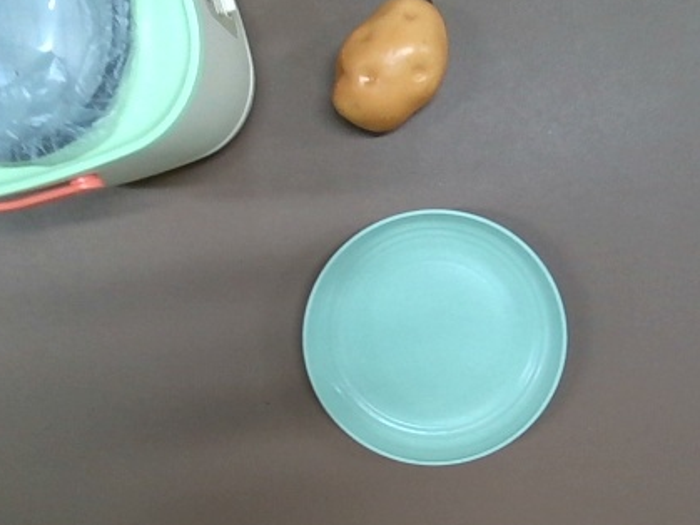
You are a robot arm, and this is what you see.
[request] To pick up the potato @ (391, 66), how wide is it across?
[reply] Roughly 2.6 in
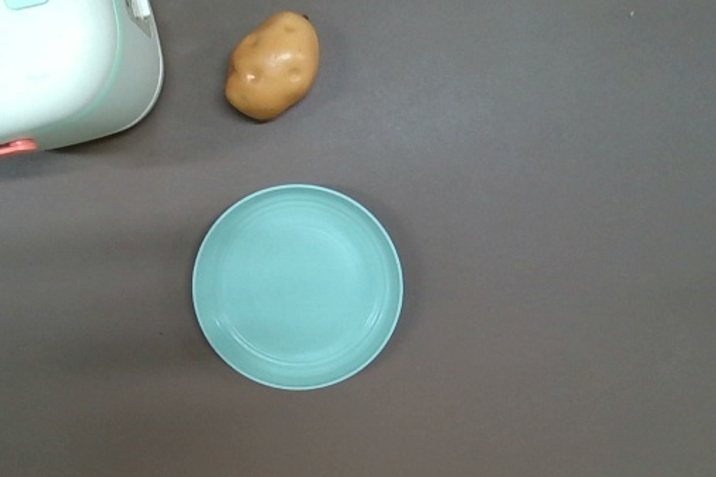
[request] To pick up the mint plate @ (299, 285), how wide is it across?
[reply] Roughly 8.0 in
